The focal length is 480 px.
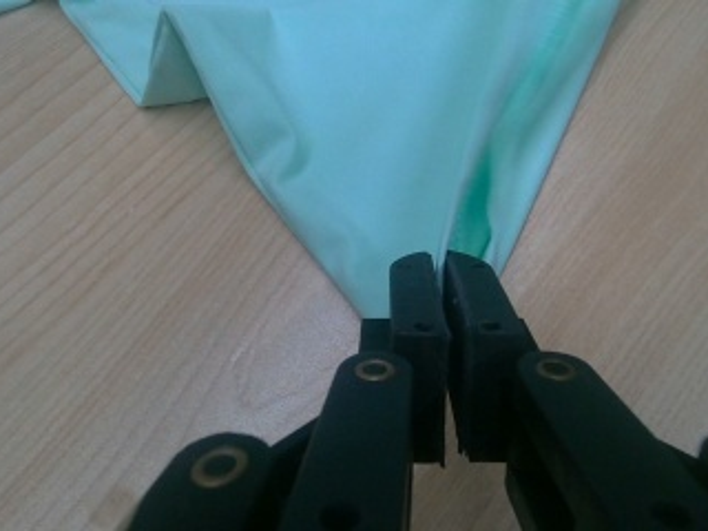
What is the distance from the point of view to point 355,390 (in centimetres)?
6.8

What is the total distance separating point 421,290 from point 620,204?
0.267ft

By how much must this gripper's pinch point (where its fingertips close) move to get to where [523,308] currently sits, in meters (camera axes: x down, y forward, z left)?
(0.005, 0.013, -0.027)

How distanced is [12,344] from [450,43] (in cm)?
15.6

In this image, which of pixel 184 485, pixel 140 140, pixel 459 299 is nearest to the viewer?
pixel 184 485

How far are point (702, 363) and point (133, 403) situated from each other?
0.477 feet

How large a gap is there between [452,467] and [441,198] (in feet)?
0.220

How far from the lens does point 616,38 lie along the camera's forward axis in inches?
6.10

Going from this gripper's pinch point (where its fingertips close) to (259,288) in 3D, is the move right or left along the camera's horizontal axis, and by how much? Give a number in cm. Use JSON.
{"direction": "left", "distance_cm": 4.4}

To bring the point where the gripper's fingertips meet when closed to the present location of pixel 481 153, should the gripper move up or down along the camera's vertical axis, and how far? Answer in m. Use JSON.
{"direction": "up", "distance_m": 0.038}

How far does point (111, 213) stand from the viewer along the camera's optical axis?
0.485ft

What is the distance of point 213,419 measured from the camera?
12.3 centimetres

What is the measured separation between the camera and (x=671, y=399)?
4.45 inches

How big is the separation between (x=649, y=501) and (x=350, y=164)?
10.9cm

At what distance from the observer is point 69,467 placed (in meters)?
0.122

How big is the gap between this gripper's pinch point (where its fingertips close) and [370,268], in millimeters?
15

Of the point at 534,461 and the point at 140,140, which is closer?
the point at 534,461

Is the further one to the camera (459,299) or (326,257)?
(326,257)

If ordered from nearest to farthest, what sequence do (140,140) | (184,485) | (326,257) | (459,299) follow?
1. (184,485)
2. (459,299)
3. (326,257)
4. (140,140)

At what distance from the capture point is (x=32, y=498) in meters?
0.120

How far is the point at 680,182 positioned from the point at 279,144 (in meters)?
0.118

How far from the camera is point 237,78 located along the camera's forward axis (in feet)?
0.490

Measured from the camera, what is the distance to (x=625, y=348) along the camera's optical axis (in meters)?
0.119

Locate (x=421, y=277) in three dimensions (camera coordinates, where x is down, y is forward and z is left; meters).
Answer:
(0.002, 0.093, -0.013)

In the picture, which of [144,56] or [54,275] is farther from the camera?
[144,56]

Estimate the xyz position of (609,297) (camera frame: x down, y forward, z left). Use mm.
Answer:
(9, 124, -68)

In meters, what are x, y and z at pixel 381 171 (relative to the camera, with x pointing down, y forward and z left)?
(-0.026, 0.133, -0.008)
